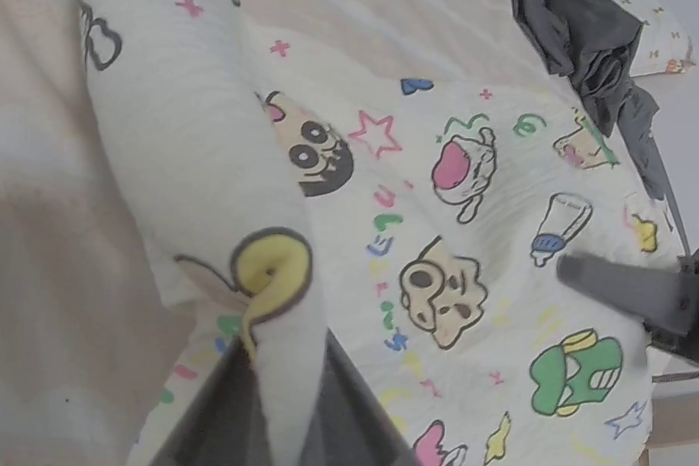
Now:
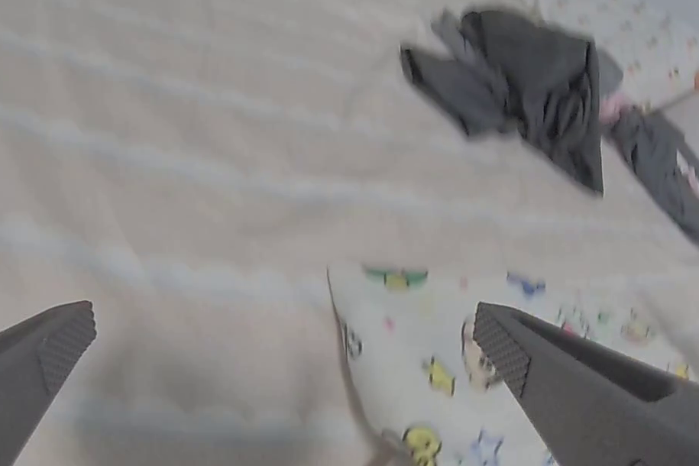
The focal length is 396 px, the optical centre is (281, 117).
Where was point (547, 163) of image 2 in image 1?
[581, 101]
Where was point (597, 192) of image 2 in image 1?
[605, 134]
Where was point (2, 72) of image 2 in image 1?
out of view
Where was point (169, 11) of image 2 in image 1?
out of view
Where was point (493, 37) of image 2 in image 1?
out of view
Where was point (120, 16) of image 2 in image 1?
out of view
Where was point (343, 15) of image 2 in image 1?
out of view
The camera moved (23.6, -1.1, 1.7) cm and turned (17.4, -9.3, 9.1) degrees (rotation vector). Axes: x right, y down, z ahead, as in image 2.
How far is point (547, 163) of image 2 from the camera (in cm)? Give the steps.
Match in image 1: (581, 101)
Lens distortion: too large to triangulate
Depth by eye: about 44.1 cm
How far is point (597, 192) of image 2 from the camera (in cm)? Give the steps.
Match in image 1: (605, 134)
Lens distortion: too large to triangulate
Depth by eye: about 42.4 cm
